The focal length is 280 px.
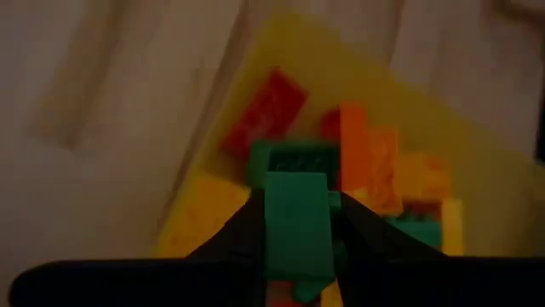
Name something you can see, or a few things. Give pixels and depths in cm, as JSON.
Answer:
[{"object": "green block", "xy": [297, 223], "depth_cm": 7.9}]

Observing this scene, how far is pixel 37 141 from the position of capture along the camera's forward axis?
0.541 feet

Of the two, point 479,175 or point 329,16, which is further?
point 479,175

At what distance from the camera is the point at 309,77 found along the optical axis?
0.223 meters

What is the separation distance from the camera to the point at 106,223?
0.561ft

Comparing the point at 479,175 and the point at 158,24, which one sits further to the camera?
the point at 479,175

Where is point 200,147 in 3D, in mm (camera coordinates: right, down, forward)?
(-51, -6, 192)

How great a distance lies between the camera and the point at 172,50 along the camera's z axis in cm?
19.3

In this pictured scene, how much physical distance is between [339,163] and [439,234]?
94 mm

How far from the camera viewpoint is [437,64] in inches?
10.43

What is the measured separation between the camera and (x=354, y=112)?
186 millimetres

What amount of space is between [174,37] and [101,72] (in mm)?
53

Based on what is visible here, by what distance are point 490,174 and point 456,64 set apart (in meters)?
0.114

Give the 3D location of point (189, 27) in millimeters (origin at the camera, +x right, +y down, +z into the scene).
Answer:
(-61, -93, 198)

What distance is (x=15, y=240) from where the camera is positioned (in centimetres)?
15.7

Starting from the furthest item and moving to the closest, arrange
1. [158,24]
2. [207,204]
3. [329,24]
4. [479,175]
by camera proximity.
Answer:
[479,175] → [329,24] → [158,24] → [207,204]

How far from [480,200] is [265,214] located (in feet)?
0.896

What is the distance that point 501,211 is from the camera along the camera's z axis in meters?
0.270
